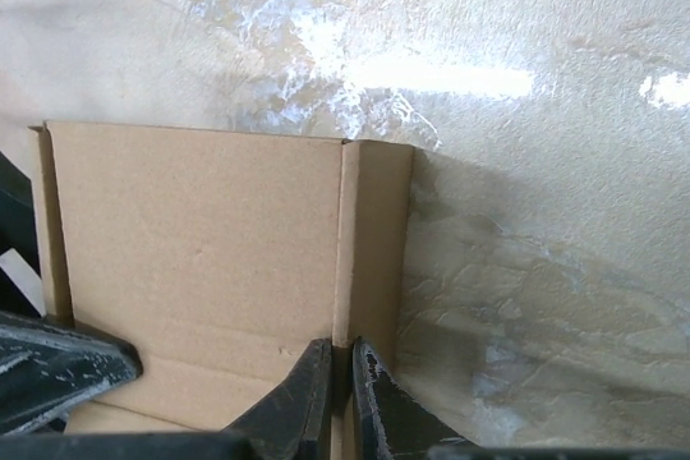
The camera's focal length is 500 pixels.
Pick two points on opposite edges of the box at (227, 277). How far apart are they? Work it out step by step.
True size ≈ 12.5 cm
Opposite edges: (44, 277), (400, 277)
Size in pixels = 400 − 44 = 356 px
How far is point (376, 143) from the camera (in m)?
0.137
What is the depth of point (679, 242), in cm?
13.7
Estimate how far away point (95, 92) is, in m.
0.283
